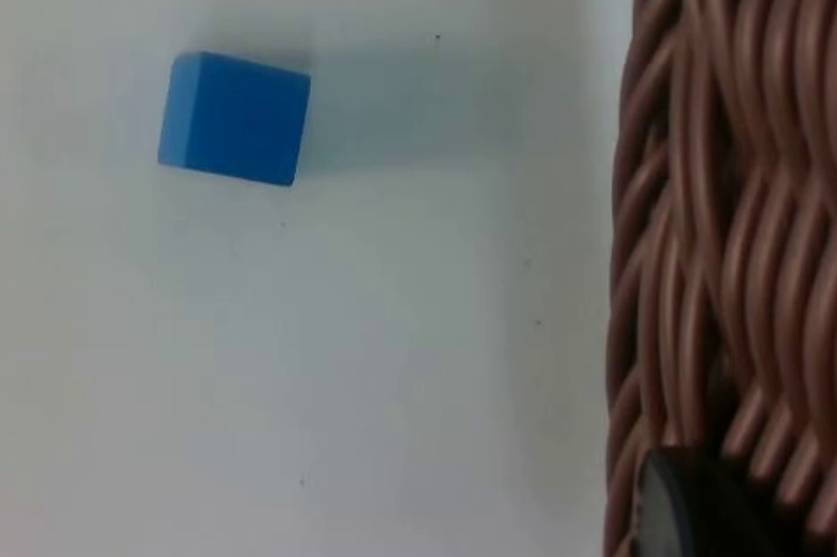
**Question:** What's the small blue cube at [233, 117]'s width? No need to be exact. Tell me briefly.
**Answer:** The width of the small blue cube at [233, 117] is 4 centimetres.

**Question:** How far away from the viewer does the small blue cube at [233, 117] sit? No need to be exact. Tell me briefly.
**Answer:** From the lens, the small blue cube at [233, 117] is about 27 centimetres away.

